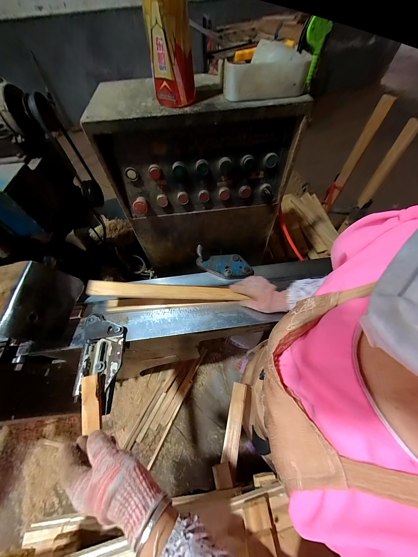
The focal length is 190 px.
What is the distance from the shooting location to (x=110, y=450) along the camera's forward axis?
0.272m

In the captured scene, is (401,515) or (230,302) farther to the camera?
(230,302)

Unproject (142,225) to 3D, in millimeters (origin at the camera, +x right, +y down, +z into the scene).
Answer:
(-198, -158, 580)

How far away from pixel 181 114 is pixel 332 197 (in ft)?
3.146

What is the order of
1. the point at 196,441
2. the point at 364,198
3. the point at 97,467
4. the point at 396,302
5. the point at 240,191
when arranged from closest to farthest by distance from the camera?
the point at 396,302, the point at 97,467, the point at 240,191, the point at 364,198, the point at 196,441

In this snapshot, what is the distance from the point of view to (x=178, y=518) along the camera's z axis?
249mm

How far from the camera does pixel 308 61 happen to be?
1.084 ft

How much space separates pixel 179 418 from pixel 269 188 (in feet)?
4.095

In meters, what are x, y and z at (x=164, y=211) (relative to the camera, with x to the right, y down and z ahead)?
(-0.124, -0.187, 0.544)

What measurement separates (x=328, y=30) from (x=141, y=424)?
1588 mm

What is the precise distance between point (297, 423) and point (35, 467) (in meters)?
1.529

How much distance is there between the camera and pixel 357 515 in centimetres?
15.1

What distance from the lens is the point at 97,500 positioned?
237 millimetres

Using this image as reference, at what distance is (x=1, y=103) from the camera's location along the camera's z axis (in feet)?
1.616

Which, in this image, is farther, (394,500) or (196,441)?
(196,441)

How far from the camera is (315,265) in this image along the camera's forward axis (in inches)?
25.72

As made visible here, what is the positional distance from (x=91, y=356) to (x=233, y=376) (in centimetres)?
90.6

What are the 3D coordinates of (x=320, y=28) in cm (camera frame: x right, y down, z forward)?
(18.3, -41.1, 31.9)

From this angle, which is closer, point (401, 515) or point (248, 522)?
point (401, 515)

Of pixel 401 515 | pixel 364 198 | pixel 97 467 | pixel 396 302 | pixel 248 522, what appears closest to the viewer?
pixel 396 302

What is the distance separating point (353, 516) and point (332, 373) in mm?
102

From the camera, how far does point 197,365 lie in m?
1.267

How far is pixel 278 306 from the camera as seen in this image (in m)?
0.567
